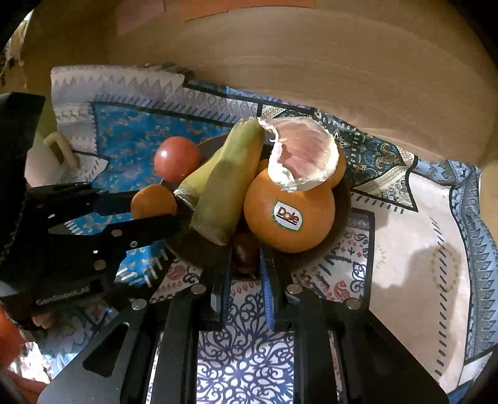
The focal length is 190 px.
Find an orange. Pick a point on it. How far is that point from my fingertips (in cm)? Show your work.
Where the fingertips would meet: pixel (245, 259), depth ≈ 12.9 cm
Orange: pixel (294, 222), depth ≈ 11.0 cm
Ahead = object depth − fingertip depth = 11.0 − 12.9 = -1.9 cm
Right of the fingertips ≈ 2.9 cm
Down from the fingertips ≈ -2.7 cm
Distance = √(ahead² + right² + down²) = √((-1.9)² + 2.9² + (-2.7)²) = 4.4 cm
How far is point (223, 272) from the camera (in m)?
0.091
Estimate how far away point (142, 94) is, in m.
0.203
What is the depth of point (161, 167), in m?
0.175
